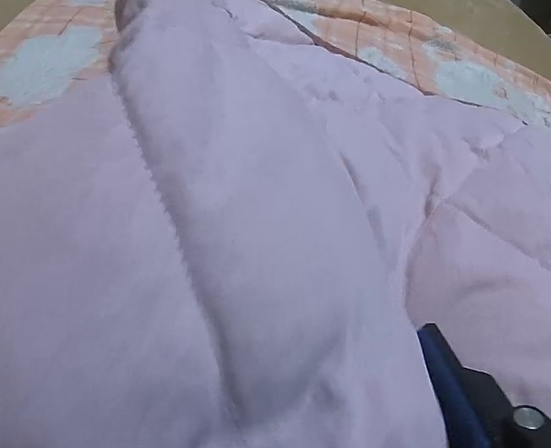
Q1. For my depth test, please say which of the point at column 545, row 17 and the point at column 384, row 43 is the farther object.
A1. The point at column 545, row 17

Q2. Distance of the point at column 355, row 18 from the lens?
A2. 521mm

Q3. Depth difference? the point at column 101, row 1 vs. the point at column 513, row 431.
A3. 318mm

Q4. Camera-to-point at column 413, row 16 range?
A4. 577mm

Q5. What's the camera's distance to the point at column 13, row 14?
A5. 344mm

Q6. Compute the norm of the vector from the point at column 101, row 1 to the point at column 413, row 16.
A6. 456mm

